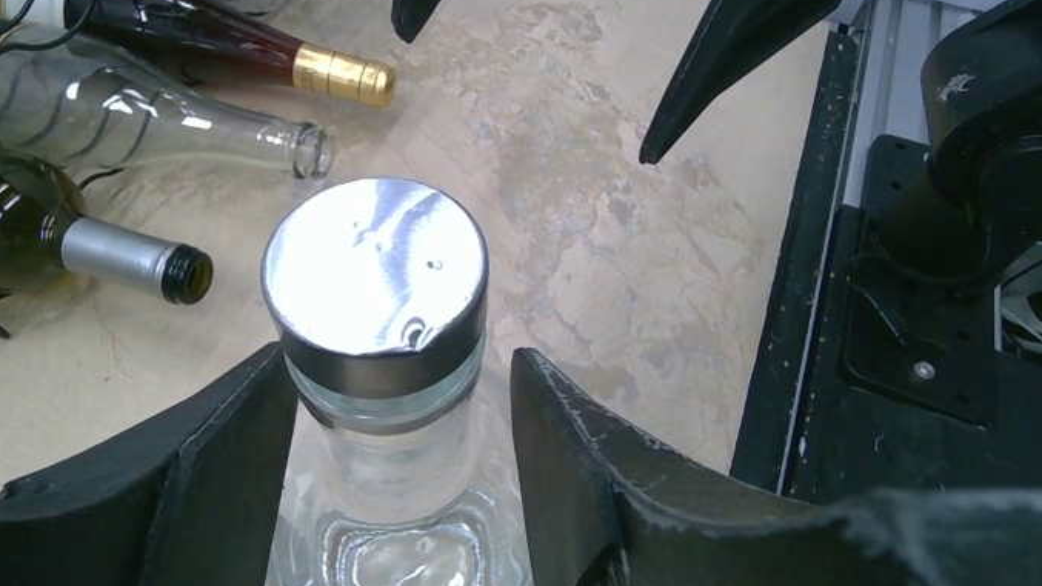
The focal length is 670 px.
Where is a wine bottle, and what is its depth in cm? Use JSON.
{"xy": [71, 102], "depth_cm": 37.5}
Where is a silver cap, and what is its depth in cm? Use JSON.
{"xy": [376, 254], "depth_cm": 10.1}
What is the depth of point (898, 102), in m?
0.48
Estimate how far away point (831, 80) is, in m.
0.49
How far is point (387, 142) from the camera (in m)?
0.45
